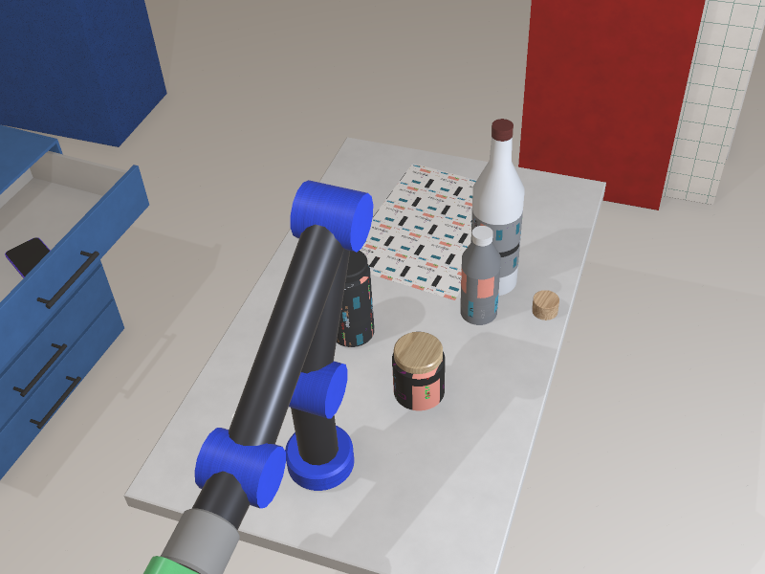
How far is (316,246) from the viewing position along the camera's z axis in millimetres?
1039

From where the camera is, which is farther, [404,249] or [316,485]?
[404,249]

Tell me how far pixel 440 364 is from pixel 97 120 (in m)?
2.051

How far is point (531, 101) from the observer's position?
2556 millimetres

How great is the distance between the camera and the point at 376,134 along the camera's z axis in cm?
299.2

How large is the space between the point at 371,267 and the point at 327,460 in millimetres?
411

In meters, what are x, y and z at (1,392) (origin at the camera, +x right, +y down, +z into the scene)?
(-0.838, 0.232, 2.022)

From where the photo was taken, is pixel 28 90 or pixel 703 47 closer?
pixel 703 47

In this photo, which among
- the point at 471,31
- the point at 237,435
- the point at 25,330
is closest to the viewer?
the point at 237,435

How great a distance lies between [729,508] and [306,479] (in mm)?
1165

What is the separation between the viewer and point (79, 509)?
2042mm

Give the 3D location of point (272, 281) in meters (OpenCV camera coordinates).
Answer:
(-0.181, -0.009, 1.508)

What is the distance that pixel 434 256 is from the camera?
1.533 metres

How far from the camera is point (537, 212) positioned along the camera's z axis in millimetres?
1602

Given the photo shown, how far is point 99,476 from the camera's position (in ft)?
6.890

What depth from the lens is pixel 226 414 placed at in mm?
1319

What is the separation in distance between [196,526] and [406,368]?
40.7 cm

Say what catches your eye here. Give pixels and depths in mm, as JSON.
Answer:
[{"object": "bottle", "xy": [501, 203], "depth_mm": 1330}]
